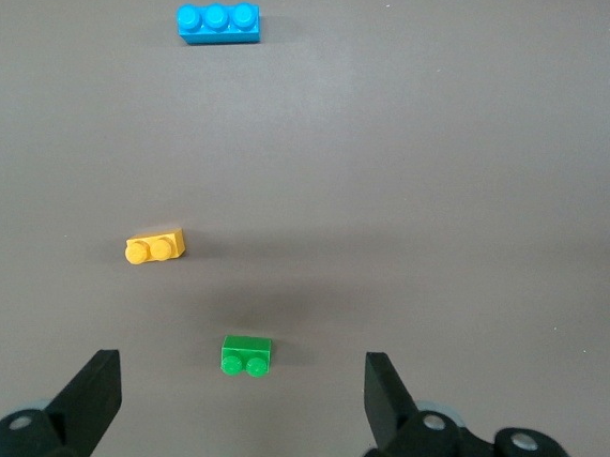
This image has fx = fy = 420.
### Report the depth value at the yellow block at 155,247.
roughly 51 centimeters

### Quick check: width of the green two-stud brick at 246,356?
roughly 6 centimeters

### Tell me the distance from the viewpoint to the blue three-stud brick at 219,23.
roughly 48 centimeters

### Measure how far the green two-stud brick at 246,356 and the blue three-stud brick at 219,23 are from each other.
roughly 41 centimeters

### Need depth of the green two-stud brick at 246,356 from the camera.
roughly 53 centimeters

